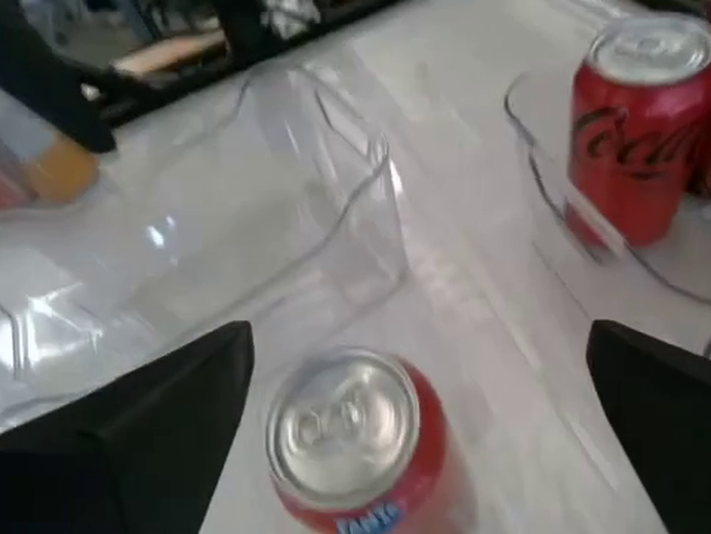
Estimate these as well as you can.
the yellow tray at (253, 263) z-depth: Not in view.
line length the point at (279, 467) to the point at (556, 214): 261 mm.
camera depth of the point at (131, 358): 371 mm.
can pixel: (347, 436)
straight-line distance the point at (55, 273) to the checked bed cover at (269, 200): Not visible.
